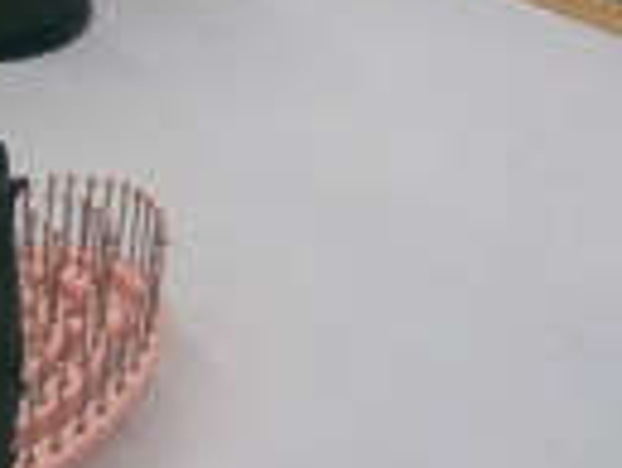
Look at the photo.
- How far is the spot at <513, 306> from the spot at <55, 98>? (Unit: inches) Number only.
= 5.7
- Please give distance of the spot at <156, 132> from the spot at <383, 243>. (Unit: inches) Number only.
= 2.9
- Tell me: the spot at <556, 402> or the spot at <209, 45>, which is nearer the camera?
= spot at <556, 402>
